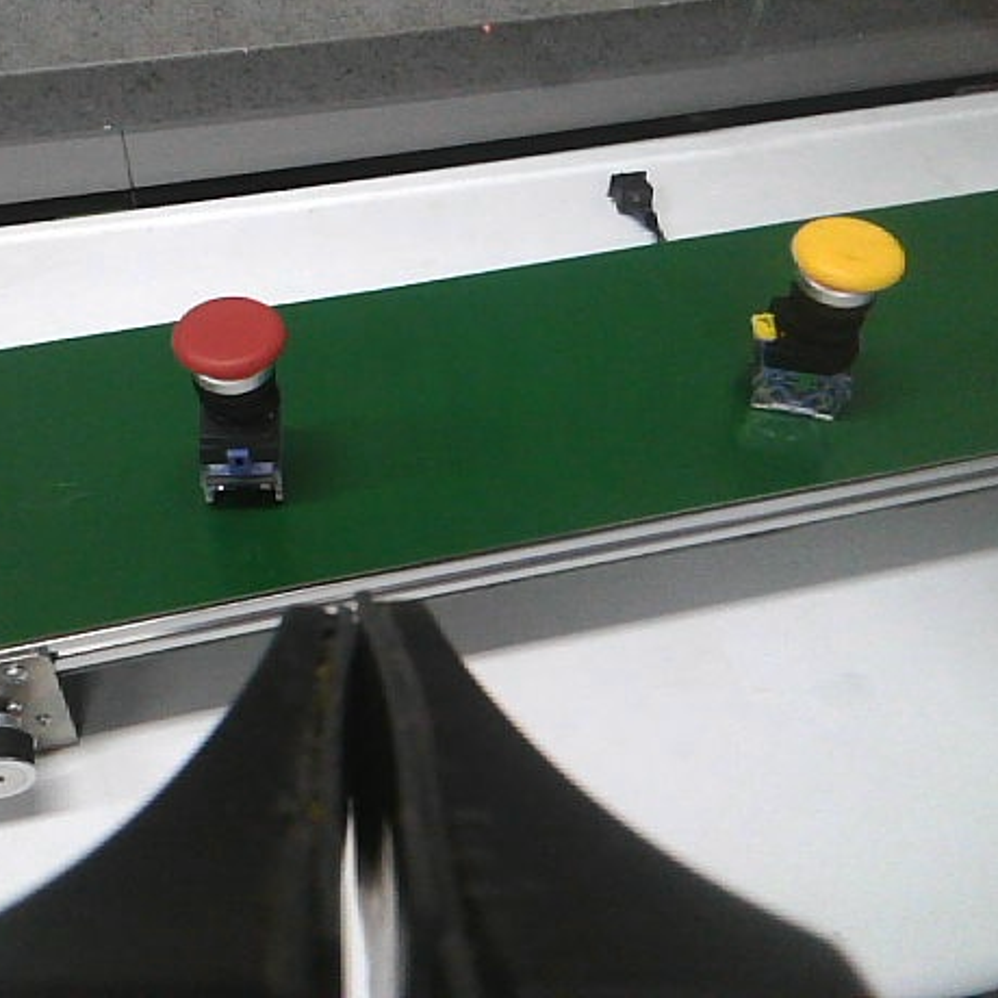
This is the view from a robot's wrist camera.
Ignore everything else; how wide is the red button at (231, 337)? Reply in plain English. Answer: roughly 3.6 cm
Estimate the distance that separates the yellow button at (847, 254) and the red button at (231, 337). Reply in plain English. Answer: Close to 21.9 cm.
